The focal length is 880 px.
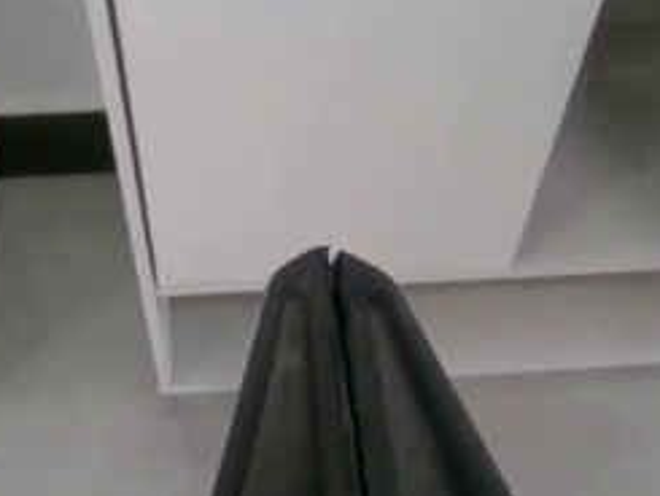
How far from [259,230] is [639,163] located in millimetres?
305

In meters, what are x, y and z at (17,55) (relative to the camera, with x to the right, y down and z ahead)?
(-0.272, -0.166, 0.758)

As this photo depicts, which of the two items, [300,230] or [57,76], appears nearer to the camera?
[300,230]

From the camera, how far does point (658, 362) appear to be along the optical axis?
2.347 feet

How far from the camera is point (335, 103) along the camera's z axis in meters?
0.487

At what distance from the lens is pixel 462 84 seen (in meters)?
0.489

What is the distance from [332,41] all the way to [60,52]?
39.2cm

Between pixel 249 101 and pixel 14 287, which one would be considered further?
pixel 14 287

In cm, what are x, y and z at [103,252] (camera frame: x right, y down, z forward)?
(-20.6, 0.4, 78.7)

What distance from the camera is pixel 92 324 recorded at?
2.373 ft

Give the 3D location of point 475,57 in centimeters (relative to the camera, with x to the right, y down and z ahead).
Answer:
(7.5, -9.8, 47.6)

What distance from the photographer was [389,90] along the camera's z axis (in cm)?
48.5

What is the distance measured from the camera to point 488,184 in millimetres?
549

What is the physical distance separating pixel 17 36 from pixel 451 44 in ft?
1.428

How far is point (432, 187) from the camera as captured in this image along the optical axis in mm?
545

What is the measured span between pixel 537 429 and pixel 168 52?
1.384 ft

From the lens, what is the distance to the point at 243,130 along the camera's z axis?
49.4 cm

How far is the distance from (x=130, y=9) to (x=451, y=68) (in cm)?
16.9

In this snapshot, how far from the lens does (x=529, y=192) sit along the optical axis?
559 millimetres

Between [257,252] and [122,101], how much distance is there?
145 millimetres
